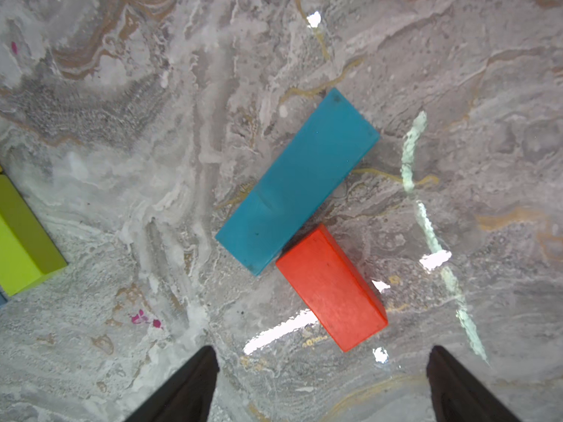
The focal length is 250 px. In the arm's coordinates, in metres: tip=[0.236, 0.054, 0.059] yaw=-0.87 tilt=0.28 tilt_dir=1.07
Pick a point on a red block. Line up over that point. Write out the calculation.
Red block: at (330, 286)
Spot straight below the gripper: (328, 308)
Gap right in the image ≈ 0.002 m
Gap up in the image ≈ 0.012 m
Image right, in the arm's axes = (cos(yaw), sin(yaw)) = (cos(-0.87), sin(-0.87)) = (0.645, -0.764)
Image up, in the arm's axes = (-sin(yaw), cos(yaw)) = (0.764, 0.645)
Move = gap right * image right + gap up * image up = 0.002 * (0.645, -0.764) + 0.012 * (0.764, 0.645) = (0.010, 0.006) m
Goal = tip + move = (0.236, 0.054) + (0.010, 0.006) = (0.246, 0.060) m
Distance to move = sqrt(0.010^2 + 0.006^2) = 0.012 m
Lined up to begin with (within 0.02 m)? 0.012 < 0.02, so yes
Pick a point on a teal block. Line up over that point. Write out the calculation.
Teal block: at (298, 181)
Spot straight below the gripper: (328, 308)
Gap right in the image ≈ -0.014 m
Gap up in the image ≈ 0.061 m
Image right, in the arm's axes = (cos(yaw), sin(yaw)) = (cos(-0.87), sin(-0.87)) = (0.645, -0.764)
Image up, in the arm's axes = (-sin(yaw), cos(yaw)) = (0.764, 0.645)
Move = gap right * image right + gap up * image up = -0.014 * (0.645, -0.764) + 0.061 * (0.764, 0.645) = (0.038, 0.050) m
Goal = tip + move = (0.236, 0.054) + (0.038, 0.050) = (0.274, 0.104) m
Distance to move = sqrt(0.038^2 + 0.050^2) = 0.063 m
Lined up to begin with (within 0.02 m)? 0.063 >= 0.02, so no
